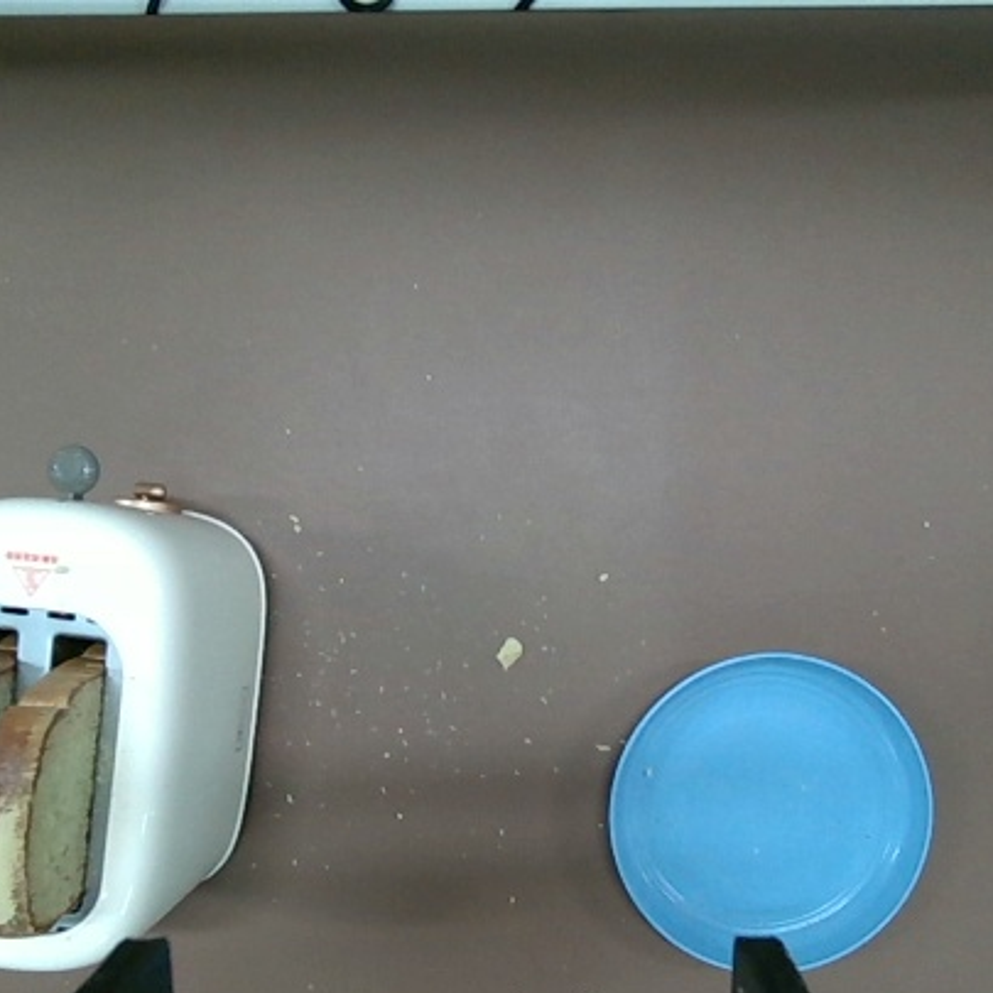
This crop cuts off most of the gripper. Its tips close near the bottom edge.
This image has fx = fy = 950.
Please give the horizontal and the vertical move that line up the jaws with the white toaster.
Left: 16.0 cm and up: 4.8 cm.
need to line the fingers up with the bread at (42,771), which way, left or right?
Left.
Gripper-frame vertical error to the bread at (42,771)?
Down: 2.5 cm.
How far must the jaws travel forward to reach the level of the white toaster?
28.0 cm.
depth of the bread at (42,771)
37.6 cm.
